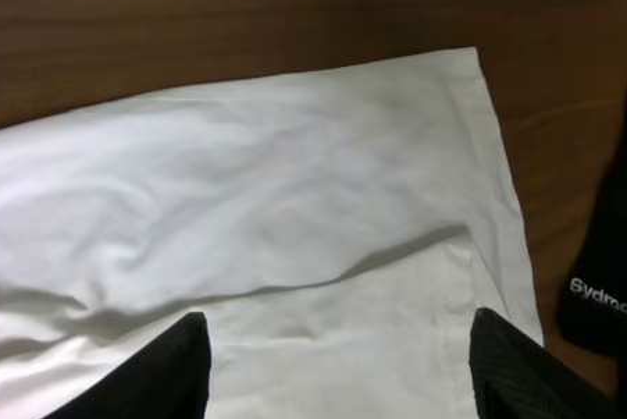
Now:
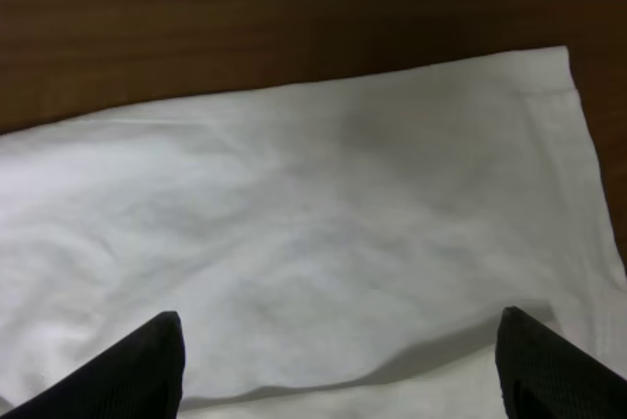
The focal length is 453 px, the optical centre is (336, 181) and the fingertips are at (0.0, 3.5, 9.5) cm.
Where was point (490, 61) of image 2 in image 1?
[422, 58]
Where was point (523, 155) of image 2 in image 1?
[446, 122]
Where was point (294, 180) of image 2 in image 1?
[286, 141]
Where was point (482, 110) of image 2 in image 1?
[417, 92]
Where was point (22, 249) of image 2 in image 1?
[86, 193]
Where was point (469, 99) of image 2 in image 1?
[409, 84]
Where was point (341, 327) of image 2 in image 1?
[320, 242]
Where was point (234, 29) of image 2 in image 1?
[239, 36]
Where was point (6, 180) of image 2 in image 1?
[76, 142]
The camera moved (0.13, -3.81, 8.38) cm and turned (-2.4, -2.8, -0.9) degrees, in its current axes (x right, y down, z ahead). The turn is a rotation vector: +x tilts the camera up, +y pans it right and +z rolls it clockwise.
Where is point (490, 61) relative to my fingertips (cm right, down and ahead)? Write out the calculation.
Match in image 1: (422, 58)
Lens distortion: small
Corrected for the turn = (422, 58) rotated by (2.4, 2.8, 0.9) degrees = (449, 38)
Parallax in x = 449 - 490 = -41 px
Pixels from centre = 449 - 336 = 113 px
Depth = (focal length * move right - pixels from centre * move ahead) / parallax = (453 * 0.13 - 113 * 8.38) / (-41) = (58.89 - 946.94) / (-41) = -888.05 / (-41) = 21.7 cm
Right of the camera = (x - centre x) * depth / focal length = (490 - 336) * 21.7 / 453 = 7.4 cm
Down from the camera = (y - centre y) * depth / focal length = (61 - 181) * 21.7 / 453 = -5.7 cm
Offset = (right, down, depth) - fingertips = (7.4, -5.7, 21.7) - (0.0, 3.5, 9.5) = (7.4, -9.2, 12.2) cm
Between the fingers? no
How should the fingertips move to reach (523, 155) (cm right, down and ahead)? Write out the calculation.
Match in image 1: (446, 122)
Lens distortion: small
Corrected for the turn = (446, 122) rotated by (2.4, 2.8, 0.9) degrees = (472, 104)
Parallax in x = 472 - 523 = -51 px
Pixels from centre = 472 - 336 = 136 px
Depth = (focal length * move right - pixels from centre * move ahead) / parallax = (453 * 0.13 - 136 * 8.38) / (-51) = (58.89 - 1139.68) / (-51) = -1080.79 / (-51) = 21.2 cm
Right of the camera = (x - centre x) * depth / focal length = (523 - 336) * 21.2 / 453 = 8.8 cm
Down from the camera = (y - centre y) * depth / focal length = (155 - 181) * 21.2 / 453 = -1.2 cm
Offset = (right, down, depth) - fingertips = (8.8, -1.2, 21.2) - (0.0, 3.5, 9.5) = (8.8, -4.7, 11.7) cm
Between the fingers? no
